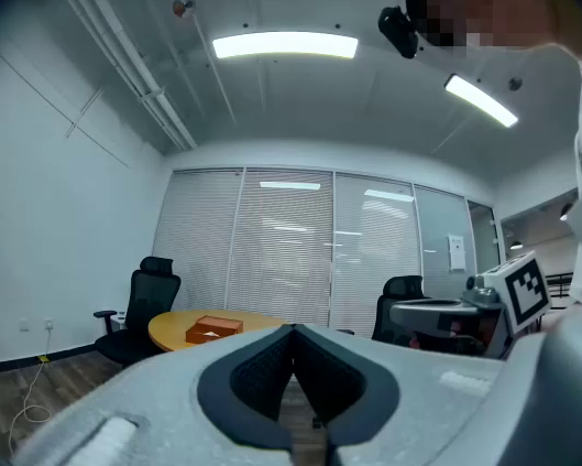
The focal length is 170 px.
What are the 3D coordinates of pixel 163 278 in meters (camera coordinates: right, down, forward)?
(-1.227, 0.417, 1.339)

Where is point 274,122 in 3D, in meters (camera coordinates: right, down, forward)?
(-0.249, -1.627, 2.217)

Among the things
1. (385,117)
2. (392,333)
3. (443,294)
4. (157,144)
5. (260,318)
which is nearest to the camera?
(392,333)

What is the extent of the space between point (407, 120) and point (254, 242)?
3019mm

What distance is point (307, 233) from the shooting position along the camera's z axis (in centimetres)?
179.2

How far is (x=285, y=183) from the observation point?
6.428ft

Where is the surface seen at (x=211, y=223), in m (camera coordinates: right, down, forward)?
(-0.933, -0.123, 1.861)

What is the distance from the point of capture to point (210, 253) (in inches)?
69.46

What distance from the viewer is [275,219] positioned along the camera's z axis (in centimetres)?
184.2

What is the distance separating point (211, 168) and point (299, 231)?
4.762ft

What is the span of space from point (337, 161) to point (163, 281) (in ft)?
7.82

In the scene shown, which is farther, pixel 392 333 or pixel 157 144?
pixel 157 144

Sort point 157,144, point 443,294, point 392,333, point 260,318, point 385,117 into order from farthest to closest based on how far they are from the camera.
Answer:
point 385,117
point 157,144
point 443,294
point 260,318
point 392,333

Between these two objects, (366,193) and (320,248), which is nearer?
(320,248)

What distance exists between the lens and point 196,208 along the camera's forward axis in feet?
6.30

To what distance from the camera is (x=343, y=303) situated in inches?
62.26

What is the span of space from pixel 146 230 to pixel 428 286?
3.64 metres

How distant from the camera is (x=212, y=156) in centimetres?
211.0

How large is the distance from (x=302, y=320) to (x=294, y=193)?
140.2 centimetres

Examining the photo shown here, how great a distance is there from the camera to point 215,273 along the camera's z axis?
67.12 inches

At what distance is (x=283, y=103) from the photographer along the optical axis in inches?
87.89

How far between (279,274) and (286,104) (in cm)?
251.2

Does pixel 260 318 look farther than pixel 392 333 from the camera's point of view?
Yes
